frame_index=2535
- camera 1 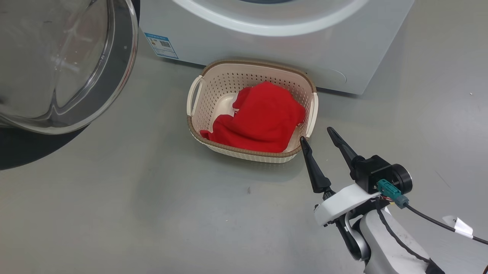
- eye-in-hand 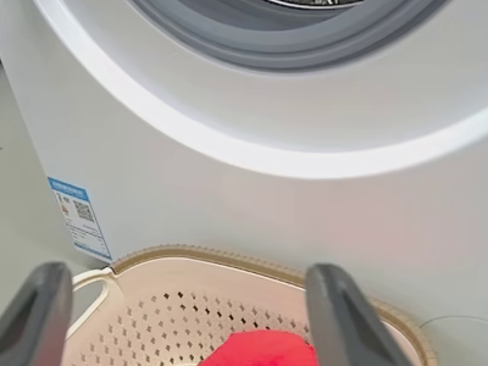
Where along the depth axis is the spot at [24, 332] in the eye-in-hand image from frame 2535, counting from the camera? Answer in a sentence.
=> Relative to the camera, the spot at [24, 332] in the eye-in-hand image from frame 2535 sits at a depth of 9.0 cm.
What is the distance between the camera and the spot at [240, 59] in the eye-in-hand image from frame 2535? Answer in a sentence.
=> The depth of the spot at [240, 59] in the eye-in-hand image from frame 2535 is 45.6 cm.
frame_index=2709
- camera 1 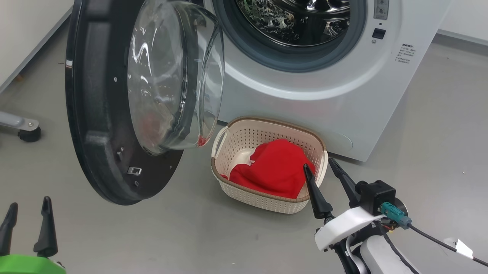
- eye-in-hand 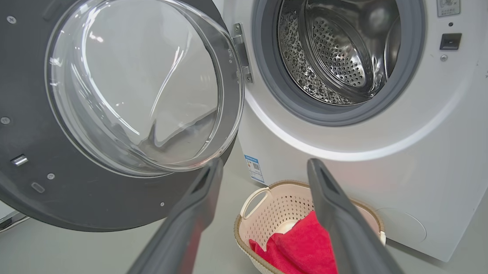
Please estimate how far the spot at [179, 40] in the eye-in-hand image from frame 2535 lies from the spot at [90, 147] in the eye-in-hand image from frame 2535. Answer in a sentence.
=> The vector from the spot at [179, 40] in the eye-in-hand image from frame 2535 to the spot at [90, 147] in the eye-in-hand image from frame 2535 has a length of 16.4 cm.
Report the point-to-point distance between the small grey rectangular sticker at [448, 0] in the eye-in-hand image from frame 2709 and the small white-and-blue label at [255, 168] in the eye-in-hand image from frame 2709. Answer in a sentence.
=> The vector from the small grey rectangular sticker at [448, 0] in the eye-in-hand image from frame 2709 to the small white-and-blue label at [255, 168] in the eye-in-hand image from frame 2709 has a length of 59.8 cm.
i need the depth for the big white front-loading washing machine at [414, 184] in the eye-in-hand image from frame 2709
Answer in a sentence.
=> Judging by eye, the big white front-loading washing machine at [414, 184] in the eye-in-hand image from frame 2709 is 37.7 cm from the camera.
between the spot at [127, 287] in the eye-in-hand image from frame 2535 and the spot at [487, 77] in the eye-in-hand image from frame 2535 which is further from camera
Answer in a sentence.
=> Given the spot at [127, 287] in the eye-in-hand image from frame 2535 and the spot at [487, 77] in the eye-in-hand image from frame 2535, the farther one from the lens is the spot at [127, 287] in the eye-in-hand image from frame 2535.
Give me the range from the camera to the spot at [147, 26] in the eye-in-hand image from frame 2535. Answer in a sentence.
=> From the lens, the spot at [147, 26] in the eye-in-hand image from frame 2535 is about 48.7 cm away.
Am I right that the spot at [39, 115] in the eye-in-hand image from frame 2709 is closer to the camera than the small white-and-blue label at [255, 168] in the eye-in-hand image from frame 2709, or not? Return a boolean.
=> True
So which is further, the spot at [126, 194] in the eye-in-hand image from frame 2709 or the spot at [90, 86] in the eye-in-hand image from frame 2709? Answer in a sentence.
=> When the spot at [126, 194] in the eye-in-hand image from frame 2709 and the spot at [90, 86] in the eye-in-hand image from frame 2709 are compared by camera distance, the farther is the spot at [126, 194] in the eye-in-hand image from frame 2709.
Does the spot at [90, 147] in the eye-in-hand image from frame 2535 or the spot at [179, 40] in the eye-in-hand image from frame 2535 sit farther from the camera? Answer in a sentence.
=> Of the pair the spot at [90, 147] in the eye-in-hand image from frame 2535 and the spot at [179, 40] in the eye-in-hand image from frame 2535, the one farther out is the spot at [90, 147] in the eye-in-hand image from frame 2535.
